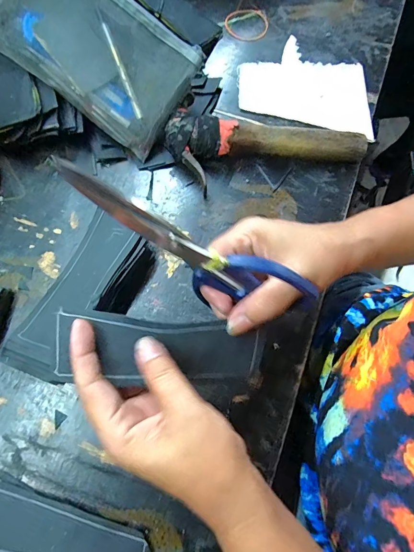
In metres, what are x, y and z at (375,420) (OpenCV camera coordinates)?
(0.126, 0.108, 0.262)

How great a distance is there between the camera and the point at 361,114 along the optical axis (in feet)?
1.437

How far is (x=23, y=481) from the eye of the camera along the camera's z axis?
0.301 m

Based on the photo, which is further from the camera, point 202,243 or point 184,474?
point 202,243

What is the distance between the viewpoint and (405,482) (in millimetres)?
221

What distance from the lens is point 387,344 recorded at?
0.877ft

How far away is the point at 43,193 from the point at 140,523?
33.8cm

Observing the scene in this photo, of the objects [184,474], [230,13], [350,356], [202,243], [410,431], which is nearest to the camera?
[184,474]

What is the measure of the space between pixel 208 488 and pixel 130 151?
0.345m

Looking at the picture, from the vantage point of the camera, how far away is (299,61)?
45.0 centimetres

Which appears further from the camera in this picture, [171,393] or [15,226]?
[15,226]

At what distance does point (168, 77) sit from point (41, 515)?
428 mm

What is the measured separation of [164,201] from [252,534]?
0.307 metres

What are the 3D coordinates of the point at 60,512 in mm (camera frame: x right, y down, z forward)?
(-120, 194, 287)

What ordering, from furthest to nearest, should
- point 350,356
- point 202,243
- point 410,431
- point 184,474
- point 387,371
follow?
point 202,243, point 350,356, point 387,371, point 410,431, point 184,474

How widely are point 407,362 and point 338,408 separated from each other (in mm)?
93

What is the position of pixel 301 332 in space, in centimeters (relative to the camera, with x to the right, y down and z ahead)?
(9.2, 5.5, 34.3)

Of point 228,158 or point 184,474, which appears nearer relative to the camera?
point 184,474

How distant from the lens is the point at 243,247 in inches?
10.24

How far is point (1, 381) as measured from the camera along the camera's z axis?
0.328 metres

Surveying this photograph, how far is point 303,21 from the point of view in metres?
0.479

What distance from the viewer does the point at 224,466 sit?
0.207 metres

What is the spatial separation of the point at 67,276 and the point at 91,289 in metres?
0.027
